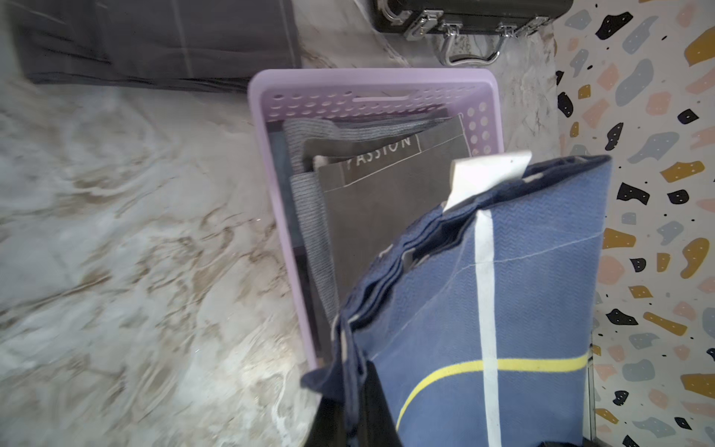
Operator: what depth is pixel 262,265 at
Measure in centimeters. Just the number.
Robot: 25.8
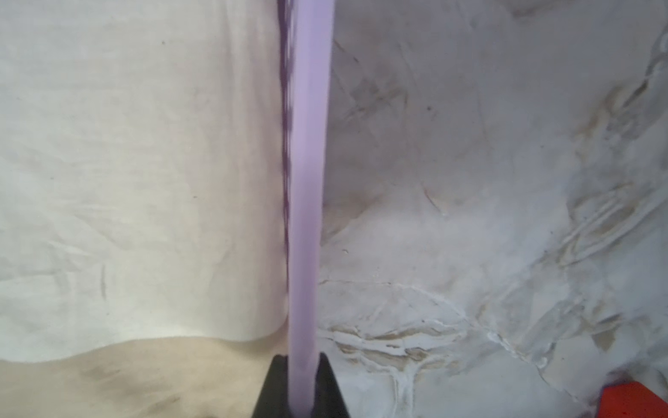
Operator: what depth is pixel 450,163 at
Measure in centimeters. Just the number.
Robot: 16.1
